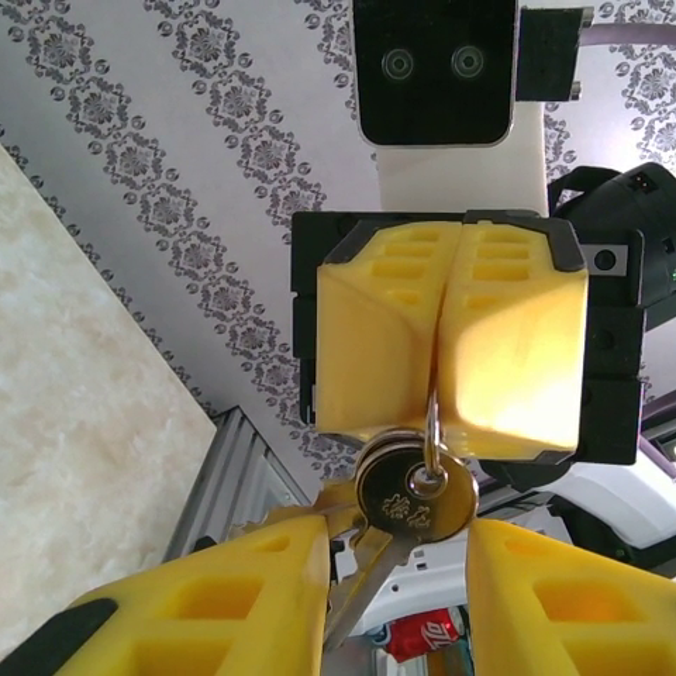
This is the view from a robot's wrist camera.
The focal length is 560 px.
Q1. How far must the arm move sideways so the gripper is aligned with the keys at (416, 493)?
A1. Right: 3 mm

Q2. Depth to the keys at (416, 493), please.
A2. 87 mm

